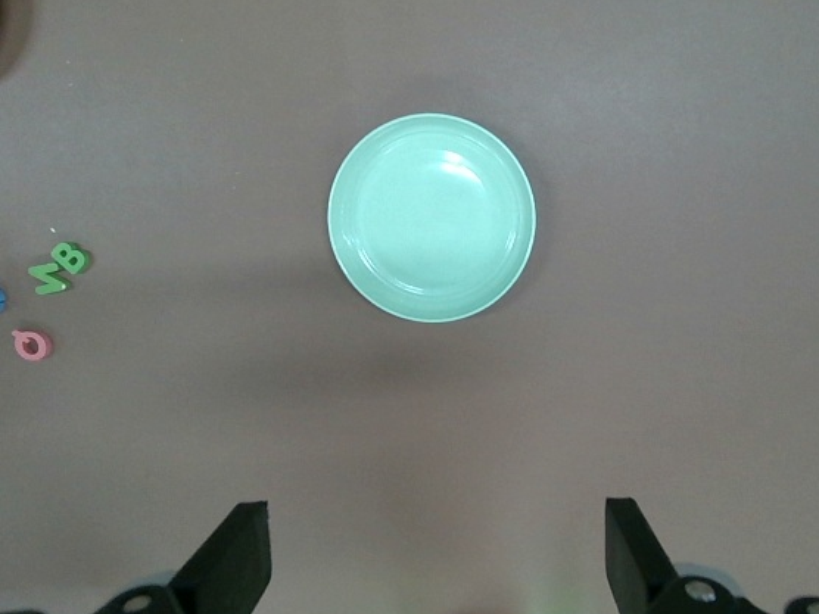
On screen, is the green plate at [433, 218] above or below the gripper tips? In the frame, the green plate at [433, 218] is above the gripper tips.
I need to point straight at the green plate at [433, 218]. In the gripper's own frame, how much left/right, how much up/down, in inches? Move the gripper 1.0 in left and 3.8 in up.
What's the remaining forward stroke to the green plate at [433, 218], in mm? Roughly 413 mm.
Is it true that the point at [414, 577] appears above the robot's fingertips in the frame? No.
